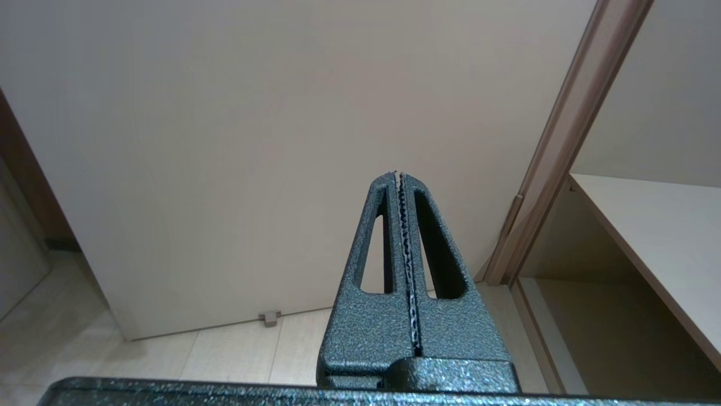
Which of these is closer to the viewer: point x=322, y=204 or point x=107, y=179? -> point x=107, y=179
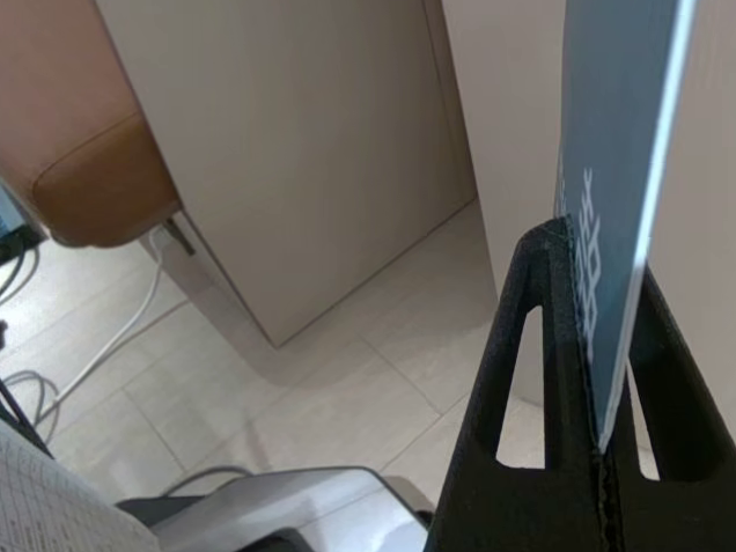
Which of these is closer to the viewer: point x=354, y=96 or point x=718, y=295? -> point x=718, y=295
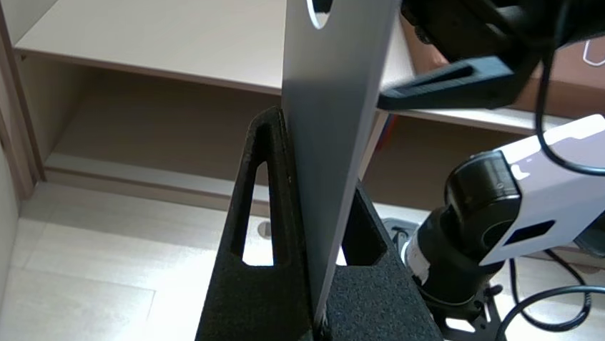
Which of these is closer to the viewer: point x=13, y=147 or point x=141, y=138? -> point x=13, y=147
